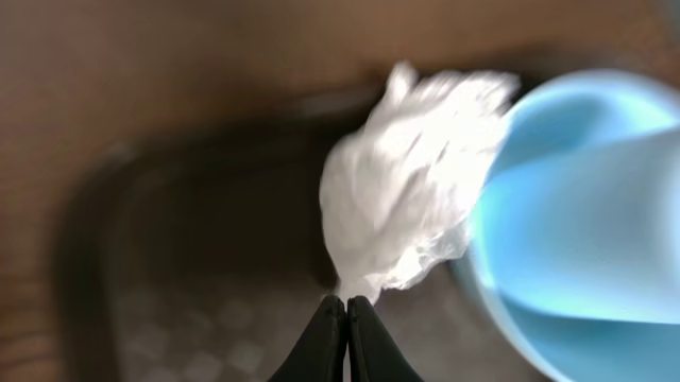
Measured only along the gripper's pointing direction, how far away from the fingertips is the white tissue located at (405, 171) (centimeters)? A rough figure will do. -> 4 centimeters
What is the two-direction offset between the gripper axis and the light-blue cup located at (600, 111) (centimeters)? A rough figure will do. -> 11 centimeters to the right, 4 centimeters up
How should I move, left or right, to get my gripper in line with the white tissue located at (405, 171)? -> right
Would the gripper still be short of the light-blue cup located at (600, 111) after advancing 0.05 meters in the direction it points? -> yep
